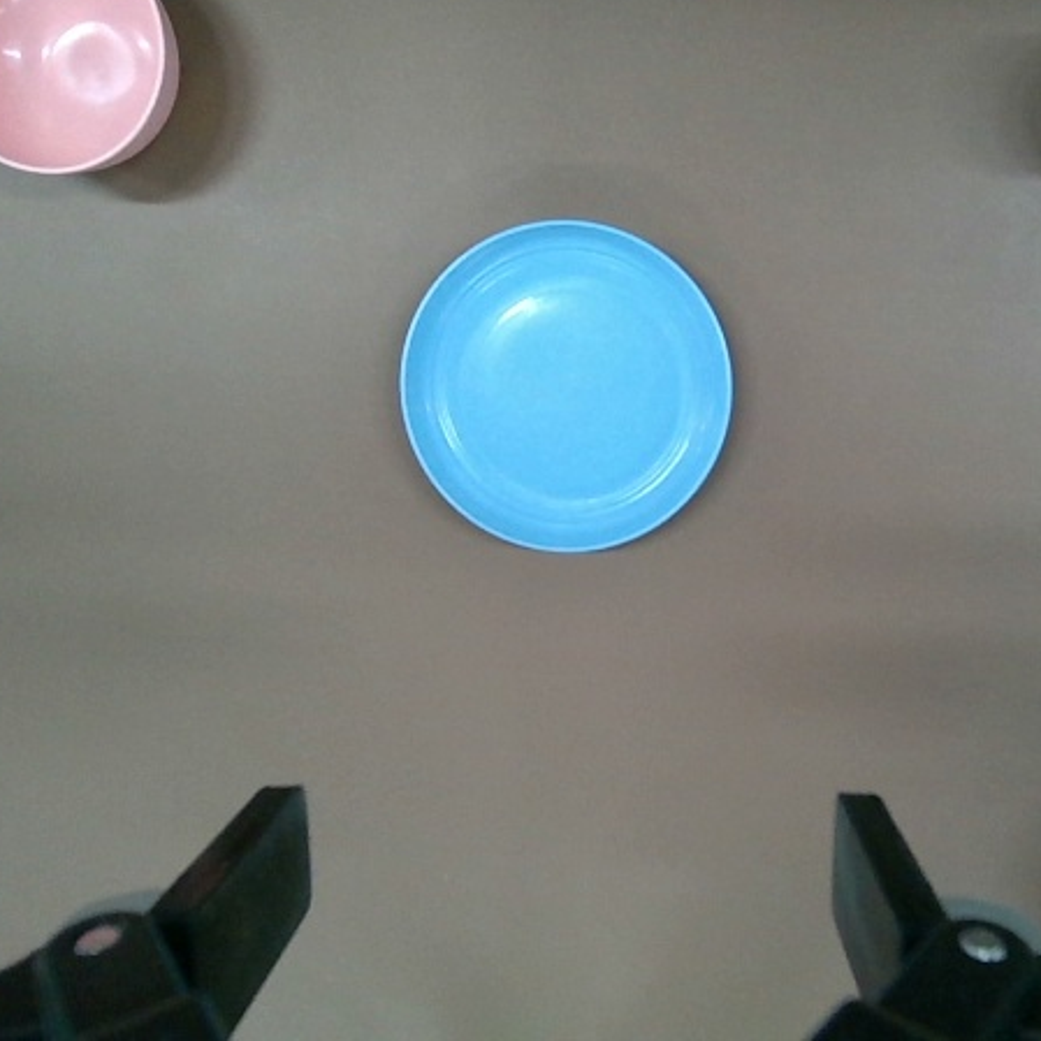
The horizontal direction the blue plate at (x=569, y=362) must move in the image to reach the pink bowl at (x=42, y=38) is left.
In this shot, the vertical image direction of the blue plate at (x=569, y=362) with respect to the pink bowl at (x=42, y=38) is down.
